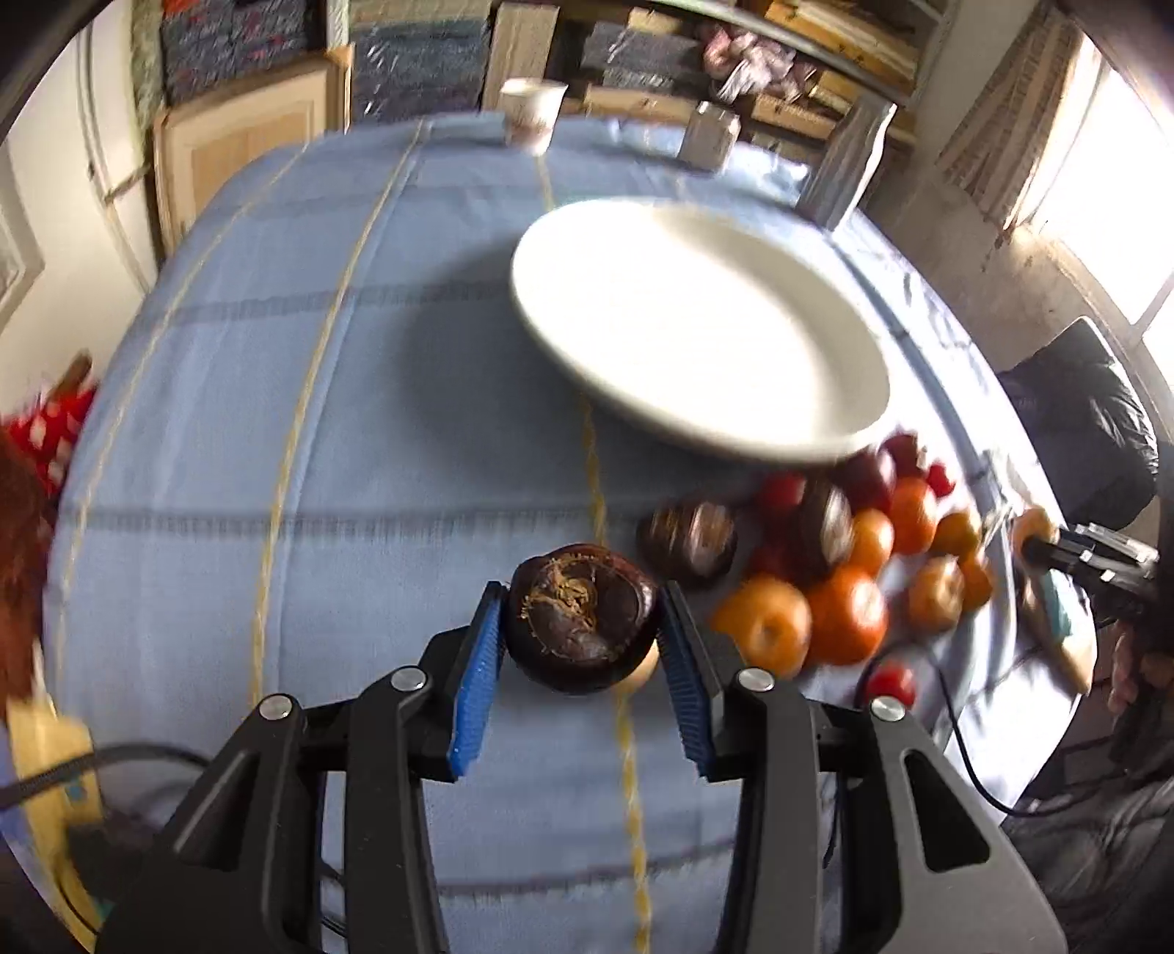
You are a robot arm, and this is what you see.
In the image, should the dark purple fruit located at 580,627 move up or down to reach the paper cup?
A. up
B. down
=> A
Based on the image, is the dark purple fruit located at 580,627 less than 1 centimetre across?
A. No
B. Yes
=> A
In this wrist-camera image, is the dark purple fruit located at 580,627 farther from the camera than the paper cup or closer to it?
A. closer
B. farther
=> A
